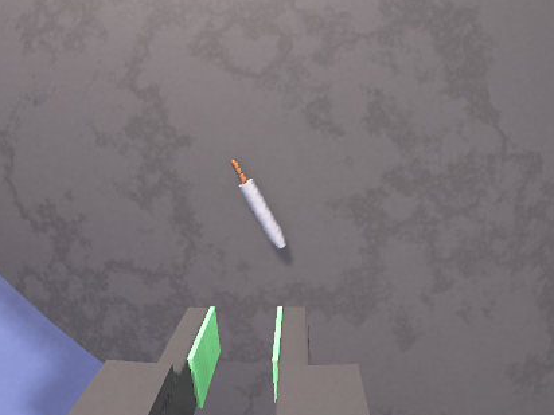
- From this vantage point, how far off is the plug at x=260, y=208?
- 21.4 centimetres.
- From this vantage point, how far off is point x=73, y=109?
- 21.6 centimetres.
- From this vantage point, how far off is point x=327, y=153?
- 21.3 centimetres.
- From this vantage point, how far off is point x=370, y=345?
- 24.2 centimetres.
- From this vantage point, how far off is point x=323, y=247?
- 22.7 centimetres.
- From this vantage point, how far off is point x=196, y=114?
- 21.3 centimetres.
